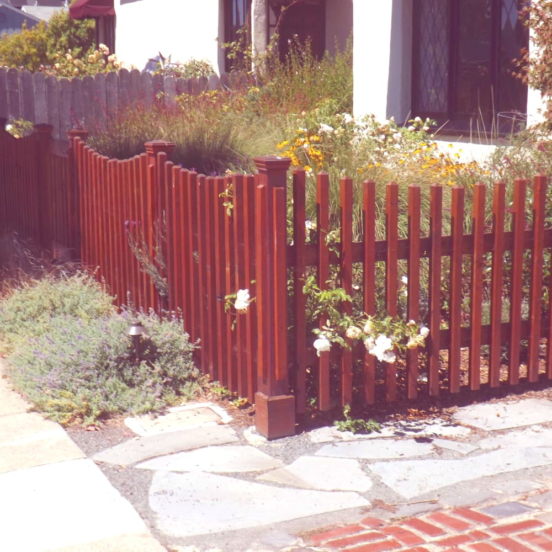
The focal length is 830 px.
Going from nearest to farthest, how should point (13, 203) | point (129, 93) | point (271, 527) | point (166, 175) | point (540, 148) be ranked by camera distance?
point (271, 527) < point (166, 175) < point (540, 148) < point (13, 203) < point (129, 93)

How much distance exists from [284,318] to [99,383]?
1.27 m

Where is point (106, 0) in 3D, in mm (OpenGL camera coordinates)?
(-4001, 6499, -19453)

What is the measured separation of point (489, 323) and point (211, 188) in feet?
6.34

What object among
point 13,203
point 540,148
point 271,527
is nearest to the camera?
point 271,527

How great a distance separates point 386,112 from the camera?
993cm

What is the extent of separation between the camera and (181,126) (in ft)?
27.8

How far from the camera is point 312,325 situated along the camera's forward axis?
4.85 meters

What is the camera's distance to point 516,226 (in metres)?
5.03

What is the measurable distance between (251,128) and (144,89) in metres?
5.02

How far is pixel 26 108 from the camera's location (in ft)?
42.3

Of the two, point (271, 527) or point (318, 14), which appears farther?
point (318, 14)

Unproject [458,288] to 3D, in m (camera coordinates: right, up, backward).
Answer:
(1.09, -0.07, -4.93)

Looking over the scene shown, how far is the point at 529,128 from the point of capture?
755cm

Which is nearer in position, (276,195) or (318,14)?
(276,195)

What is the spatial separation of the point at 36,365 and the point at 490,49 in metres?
6.14

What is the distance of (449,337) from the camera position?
16.4 feet

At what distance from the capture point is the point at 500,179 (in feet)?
21.7

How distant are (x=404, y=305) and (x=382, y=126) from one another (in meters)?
3.81

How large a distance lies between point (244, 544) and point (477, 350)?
2216mm

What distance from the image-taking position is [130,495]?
3854mm

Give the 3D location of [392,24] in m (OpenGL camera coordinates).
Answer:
(1.37, 2.97, -9.73)

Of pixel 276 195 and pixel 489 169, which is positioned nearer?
pixel 276 195
